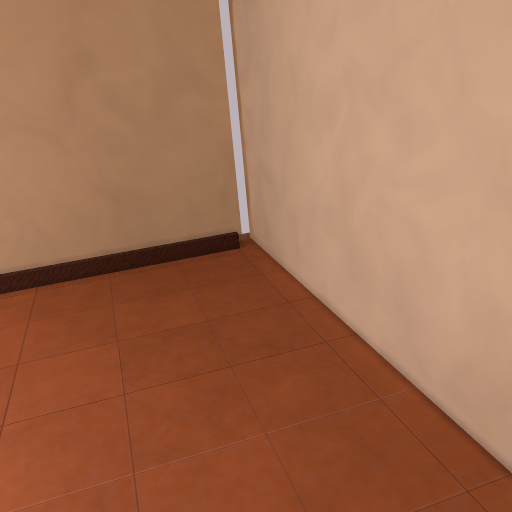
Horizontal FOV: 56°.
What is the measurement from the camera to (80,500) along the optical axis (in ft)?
5.055

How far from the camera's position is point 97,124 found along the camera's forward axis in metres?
3.170

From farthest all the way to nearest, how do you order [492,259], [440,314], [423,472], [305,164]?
[305,164] → [440,314] → [423,472] → [492,259]

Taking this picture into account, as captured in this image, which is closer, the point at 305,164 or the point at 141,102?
the point at 305,164

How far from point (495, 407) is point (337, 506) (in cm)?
58.7

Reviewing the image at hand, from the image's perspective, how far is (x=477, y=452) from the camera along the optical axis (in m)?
1.589

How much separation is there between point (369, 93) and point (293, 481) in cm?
143.2

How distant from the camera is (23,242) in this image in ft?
10.670

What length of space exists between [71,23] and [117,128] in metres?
0.668

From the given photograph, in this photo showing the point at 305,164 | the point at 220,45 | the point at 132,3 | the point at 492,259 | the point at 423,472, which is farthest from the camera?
the point at 220,45

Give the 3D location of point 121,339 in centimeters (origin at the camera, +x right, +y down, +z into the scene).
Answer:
(-70.5, 43.8, 250.3)

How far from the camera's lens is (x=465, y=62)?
53.69 inches

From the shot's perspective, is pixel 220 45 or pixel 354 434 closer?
pixel 354 434

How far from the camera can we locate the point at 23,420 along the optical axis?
1945 mm

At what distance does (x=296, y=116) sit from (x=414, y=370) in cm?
143.2

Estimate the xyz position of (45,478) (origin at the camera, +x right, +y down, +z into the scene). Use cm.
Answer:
(-72.3, 76.5, 164.2)

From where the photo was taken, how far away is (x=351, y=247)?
2.244 meters

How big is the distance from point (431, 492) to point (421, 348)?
21.41 inches

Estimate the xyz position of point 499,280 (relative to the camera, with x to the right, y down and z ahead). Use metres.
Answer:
(0.712, 0.072, 1.397)

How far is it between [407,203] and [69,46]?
2387 millimetres

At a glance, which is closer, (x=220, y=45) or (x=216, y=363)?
(x=216, y=363)

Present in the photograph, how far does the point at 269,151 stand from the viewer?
121.08 inches

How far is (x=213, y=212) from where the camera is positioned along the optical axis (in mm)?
3615
